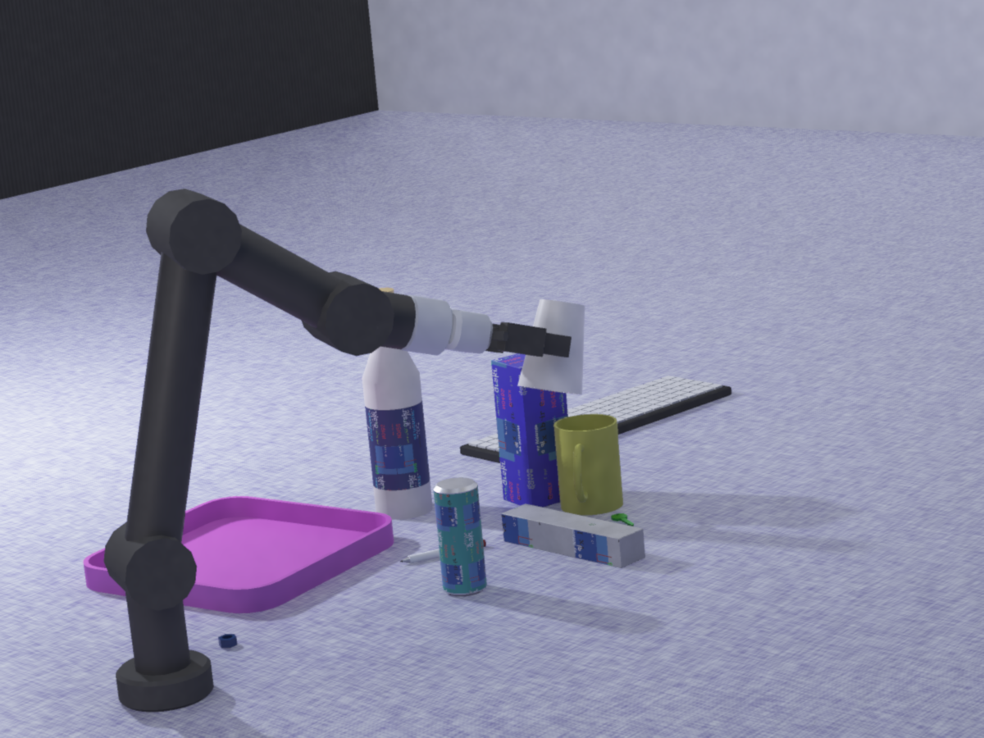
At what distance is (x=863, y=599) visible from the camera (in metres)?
2.764

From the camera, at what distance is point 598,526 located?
298.5 cm

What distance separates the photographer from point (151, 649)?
8.599ft

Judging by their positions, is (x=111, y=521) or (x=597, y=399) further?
(x=597, y=399)

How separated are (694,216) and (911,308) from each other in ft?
3.284

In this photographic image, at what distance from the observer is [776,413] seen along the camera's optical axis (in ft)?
11.615

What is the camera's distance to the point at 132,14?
20.524 feet

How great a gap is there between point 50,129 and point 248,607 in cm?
341.8

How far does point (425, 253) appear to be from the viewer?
4898 millimetres

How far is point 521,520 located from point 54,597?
58.6cm

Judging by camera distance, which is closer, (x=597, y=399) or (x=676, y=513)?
(x=676, y=513)

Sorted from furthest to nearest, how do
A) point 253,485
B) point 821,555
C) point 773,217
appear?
point 773,217 > point 253,485 > point 821,555

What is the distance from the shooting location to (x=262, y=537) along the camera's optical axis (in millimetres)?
3172

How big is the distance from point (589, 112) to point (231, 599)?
3702mm

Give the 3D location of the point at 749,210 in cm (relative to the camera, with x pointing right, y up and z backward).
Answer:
(53.2, 32.8, -504.4)

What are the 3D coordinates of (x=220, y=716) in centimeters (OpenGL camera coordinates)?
(-28.8, -36.9, -259.2)

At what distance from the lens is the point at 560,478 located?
3.168m
